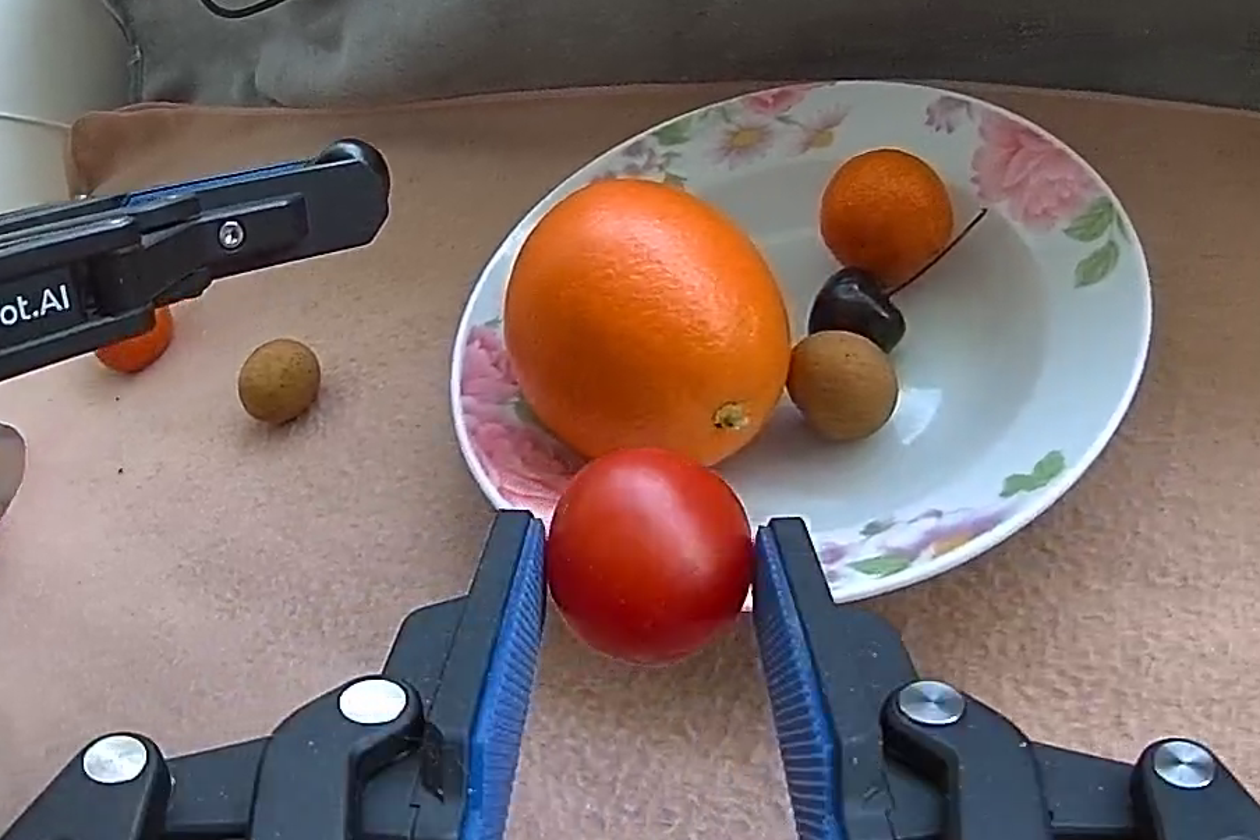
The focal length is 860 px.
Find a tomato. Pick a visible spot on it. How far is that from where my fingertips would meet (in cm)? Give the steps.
Where the fingertips would meet: pixel (645, 559), depth: about 12.9 cm
Tomato: pixel (651, 552), depth: about 10.9 cm
Ahead = object depth - fingertip depth = 10.9 - 12.9 = -2.0 cm
Right of the fingertips: about 0.1 cm
Down from the fingertips: about -0.7 cm
Straight-line distance = sqrt(ahead^2 + right^2 + down^2) = sqrt((-2.0)^2 + 0.1^2 + (-0.7)^2) = 2.1 cm
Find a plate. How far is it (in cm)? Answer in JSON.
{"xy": [1094, 350], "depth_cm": 17.5}
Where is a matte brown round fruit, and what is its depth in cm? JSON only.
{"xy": [843, 385], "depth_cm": 19.3}
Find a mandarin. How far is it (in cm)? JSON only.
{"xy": [885, 211], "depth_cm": 21.8}
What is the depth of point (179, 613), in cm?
22.7
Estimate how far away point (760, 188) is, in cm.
26.8
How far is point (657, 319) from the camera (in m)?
0.178
